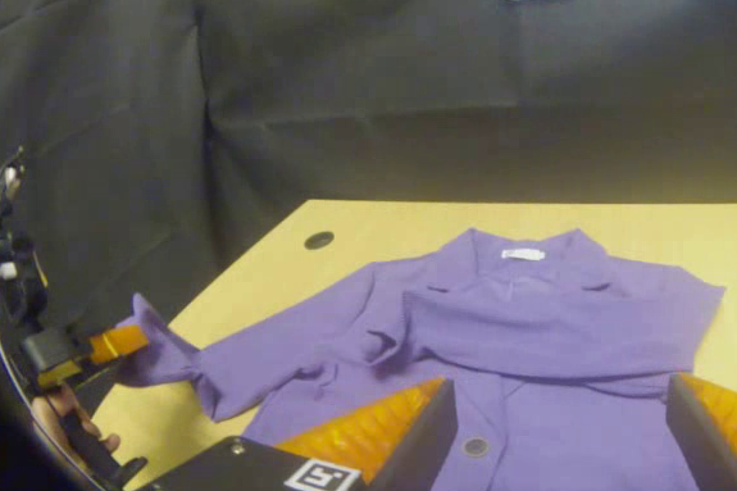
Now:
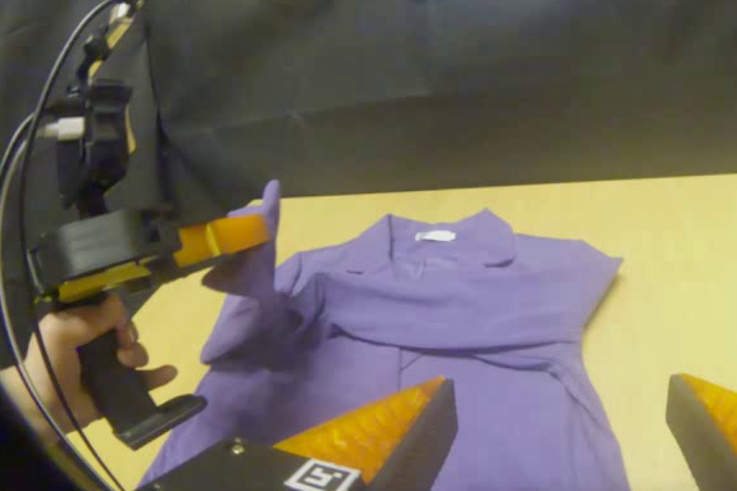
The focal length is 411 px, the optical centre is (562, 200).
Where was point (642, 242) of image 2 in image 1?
[731, 269]
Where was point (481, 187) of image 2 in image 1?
[561, 204]
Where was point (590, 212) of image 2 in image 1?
[679, 236]
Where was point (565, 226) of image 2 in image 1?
[657, 250]
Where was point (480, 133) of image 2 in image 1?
[567, 148]
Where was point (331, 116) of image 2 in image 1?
[404, 118]
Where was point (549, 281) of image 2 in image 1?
[655, 309]
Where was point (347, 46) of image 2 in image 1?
[428, 47]
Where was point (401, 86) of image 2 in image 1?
[487, 93]
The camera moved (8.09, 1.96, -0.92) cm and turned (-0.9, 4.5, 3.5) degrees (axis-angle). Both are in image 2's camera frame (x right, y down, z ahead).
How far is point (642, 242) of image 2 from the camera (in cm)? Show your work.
Match in image 1: (731, 269)
Lens distortion: too large to triangulate
Estimated depth: about 48.3 cm
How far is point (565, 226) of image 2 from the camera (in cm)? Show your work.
Match in image 1: (657, 250)
Lens distortion: too large to triangulate
Estimated depth: about 53.6 cm
